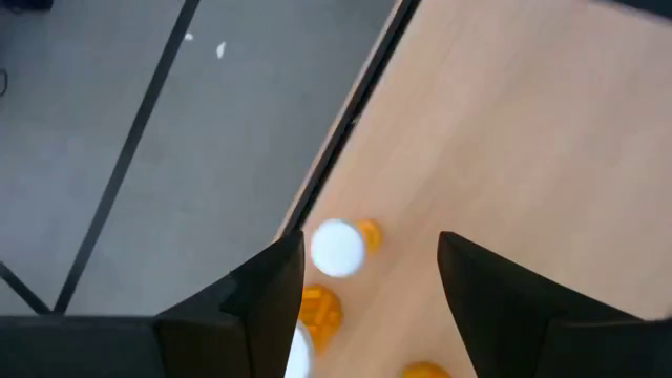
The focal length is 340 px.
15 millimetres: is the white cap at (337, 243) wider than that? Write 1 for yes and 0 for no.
1

